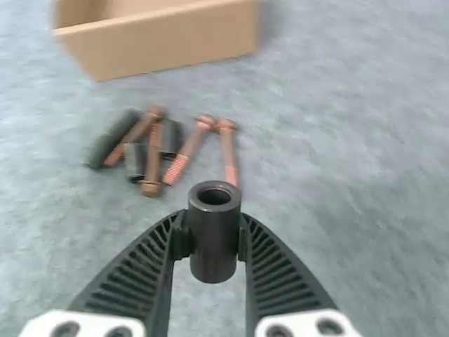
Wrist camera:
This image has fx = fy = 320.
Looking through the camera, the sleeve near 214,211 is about 11 centimetres away.
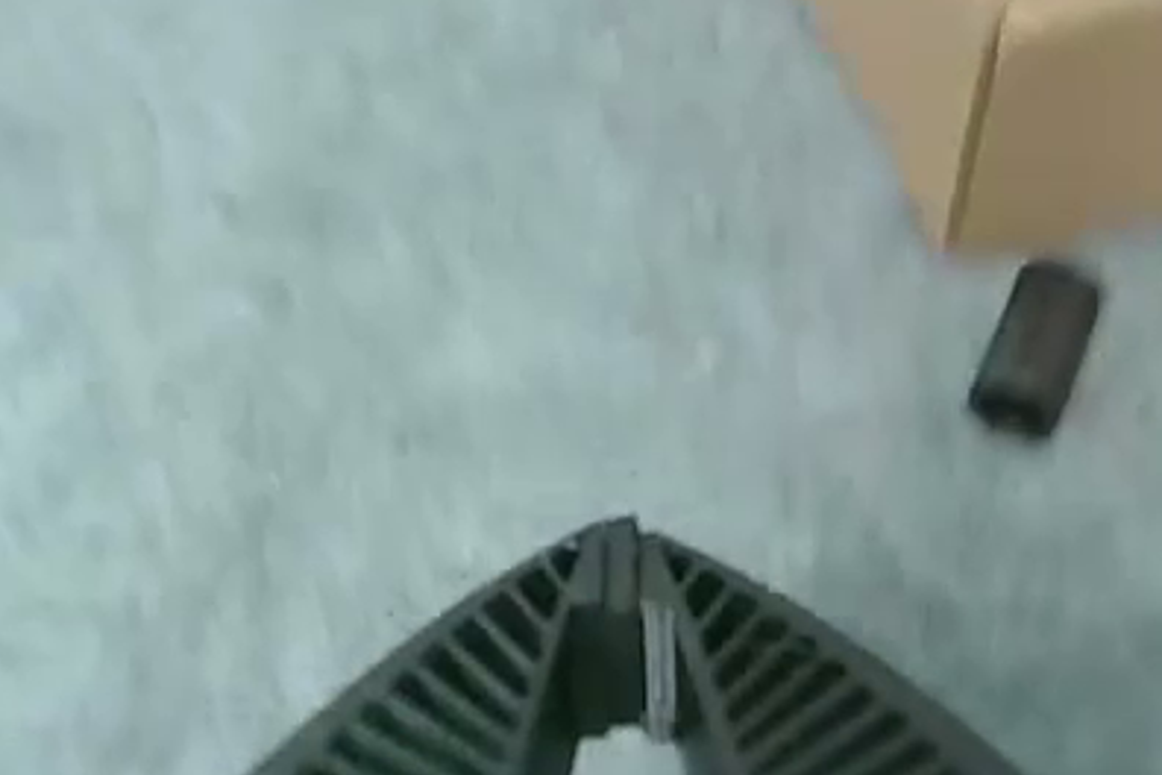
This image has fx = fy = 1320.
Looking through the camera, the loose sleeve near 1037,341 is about 26 centimetres away.
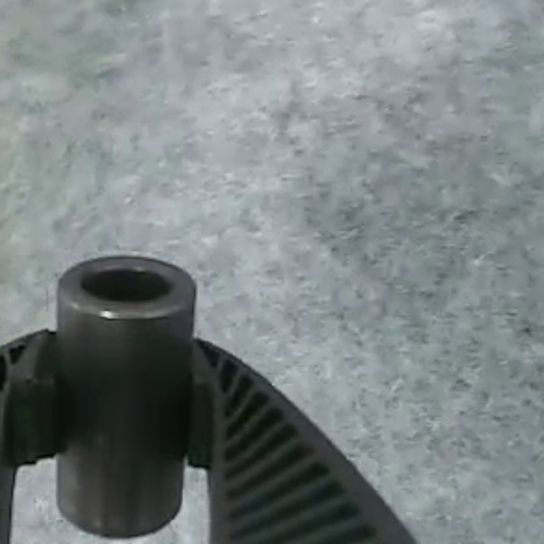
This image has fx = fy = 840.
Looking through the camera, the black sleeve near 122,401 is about 10 centimetres away.
